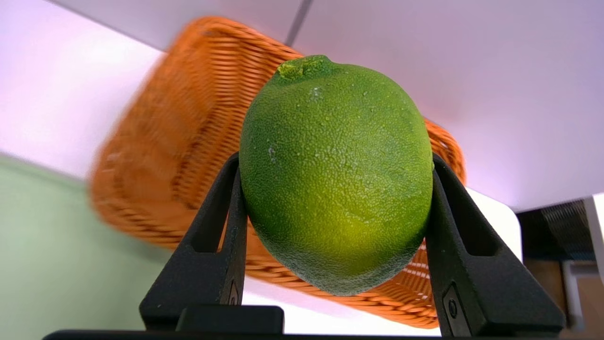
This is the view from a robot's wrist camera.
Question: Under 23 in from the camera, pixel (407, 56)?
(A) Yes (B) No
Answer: (A)

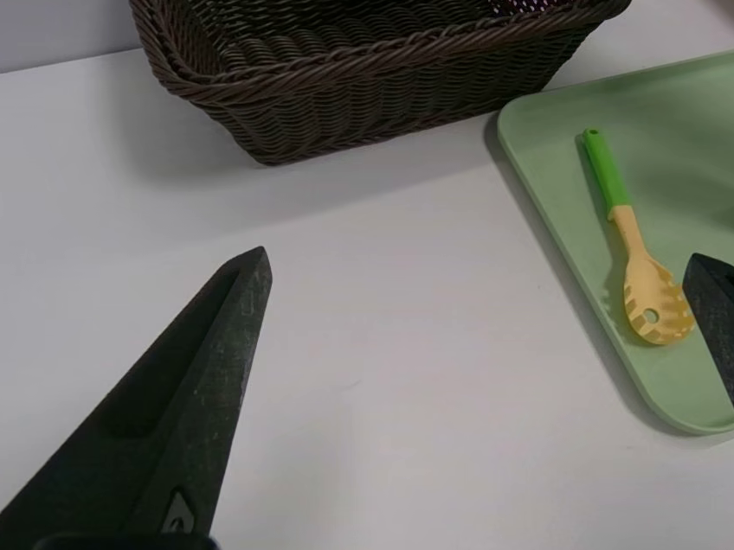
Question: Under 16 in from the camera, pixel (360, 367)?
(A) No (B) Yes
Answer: (B)

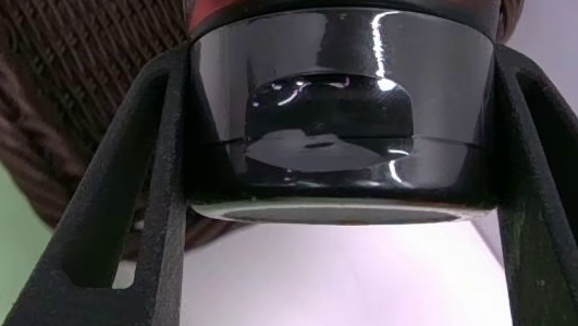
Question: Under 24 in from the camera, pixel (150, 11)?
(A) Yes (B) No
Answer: (A)

